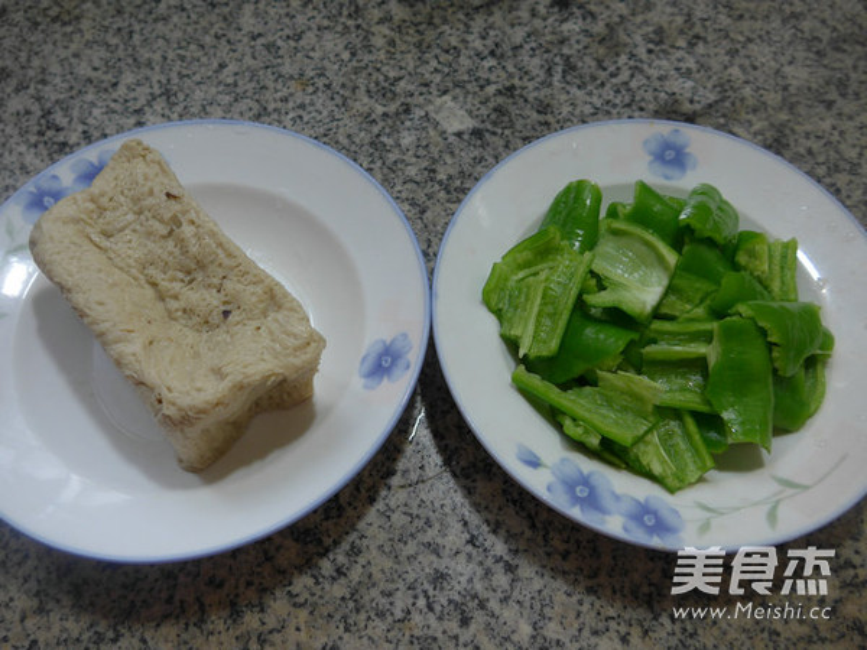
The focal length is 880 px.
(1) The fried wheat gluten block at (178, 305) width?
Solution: 2.8 inches
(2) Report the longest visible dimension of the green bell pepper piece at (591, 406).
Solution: 2.5 inches
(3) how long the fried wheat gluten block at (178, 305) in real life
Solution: 4.7 inches
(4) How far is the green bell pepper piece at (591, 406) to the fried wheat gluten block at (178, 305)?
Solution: 7.2 inches
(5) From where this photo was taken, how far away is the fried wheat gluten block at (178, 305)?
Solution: 14.8 inches
